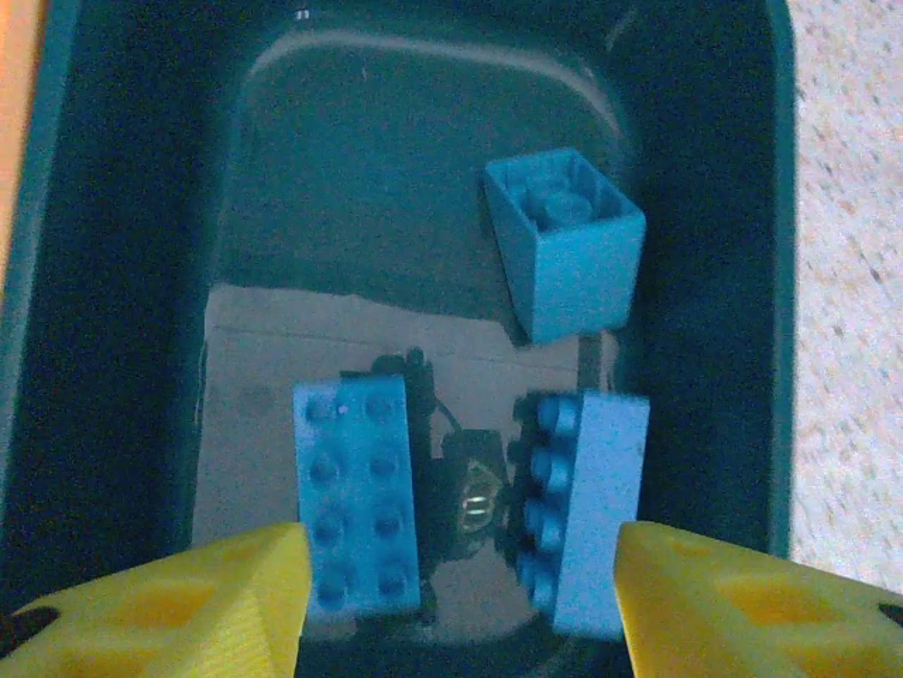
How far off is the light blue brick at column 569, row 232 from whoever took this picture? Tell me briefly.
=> The light blue brick at column 569, row 232 lies at roughly 14.7 cm from the camera.
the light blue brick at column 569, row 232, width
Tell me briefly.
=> For the light blue brick at column 569, row 232, the width is 4.3 cm.
